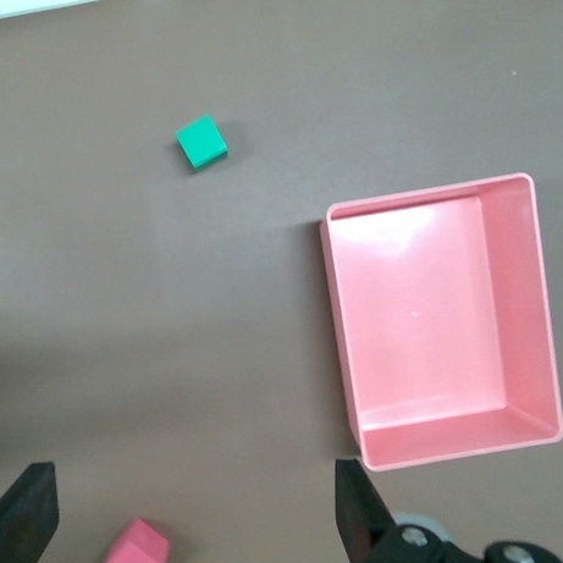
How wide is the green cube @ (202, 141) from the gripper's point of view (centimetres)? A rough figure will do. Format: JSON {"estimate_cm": 5}
